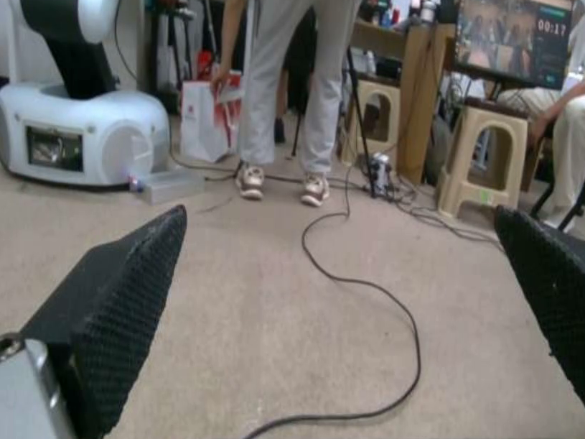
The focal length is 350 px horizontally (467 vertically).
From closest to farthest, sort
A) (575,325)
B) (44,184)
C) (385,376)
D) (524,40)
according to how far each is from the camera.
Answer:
(575,325) < (385,376) < (44,184) < (524,40)

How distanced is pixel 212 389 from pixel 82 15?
0.969 meters

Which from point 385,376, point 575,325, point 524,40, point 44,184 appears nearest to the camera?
point 575,325

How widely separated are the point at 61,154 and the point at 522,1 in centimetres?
202.3

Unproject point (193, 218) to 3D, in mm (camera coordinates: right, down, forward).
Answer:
(-322, -2, 1166)

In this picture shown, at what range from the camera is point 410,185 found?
1987 millimetres

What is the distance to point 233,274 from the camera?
36.99 inches

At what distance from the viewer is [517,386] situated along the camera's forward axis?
78.0 cm

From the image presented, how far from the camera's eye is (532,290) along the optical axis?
9.6 cm

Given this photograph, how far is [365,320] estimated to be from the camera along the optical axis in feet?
2.914

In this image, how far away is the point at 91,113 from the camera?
118.2cm

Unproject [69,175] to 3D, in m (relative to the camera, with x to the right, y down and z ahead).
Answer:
(-0.741, -0.110, 1.201)

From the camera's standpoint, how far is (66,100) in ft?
3.855

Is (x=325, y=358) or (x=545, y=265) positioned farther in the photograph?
(x=325, y=358)

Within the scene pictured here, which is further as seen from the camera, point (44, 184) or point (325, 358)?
point (44, 184)

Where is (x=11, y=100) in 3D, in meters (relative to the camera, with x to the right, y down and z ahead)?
(-0.892, -0.285, 1.155)

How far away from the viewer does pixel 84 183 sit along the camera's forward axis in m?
1.221

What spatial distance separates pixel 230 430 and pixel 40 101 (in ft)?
3.524

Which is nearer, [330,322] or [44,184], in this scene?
[330,322]

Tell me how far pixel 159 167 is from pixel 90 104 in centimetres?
28.5

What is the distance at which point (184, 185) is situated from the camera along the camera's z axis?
4.326ft

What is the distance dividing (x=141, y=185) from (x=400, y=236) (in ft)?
3.182

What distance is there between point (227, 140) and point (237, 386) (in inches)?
53.51
